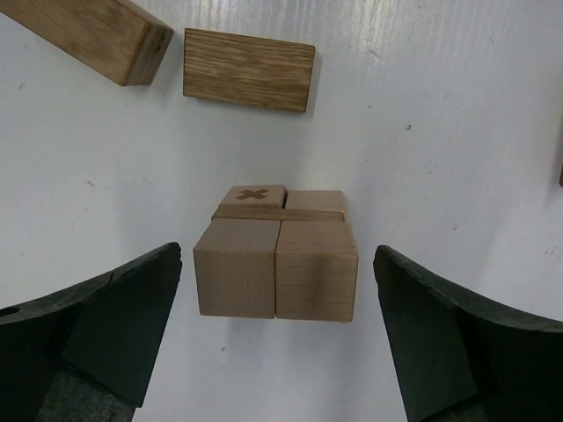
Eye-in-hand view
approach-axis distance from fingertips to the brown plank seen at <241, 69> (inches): 2.7
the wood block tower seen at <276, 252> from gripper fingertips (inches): 1.0
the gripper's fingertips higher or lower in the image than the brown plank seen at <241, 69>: lower
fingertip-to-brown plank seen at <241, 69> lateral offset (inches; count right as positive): -0.7
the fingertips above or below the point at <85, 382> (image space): above
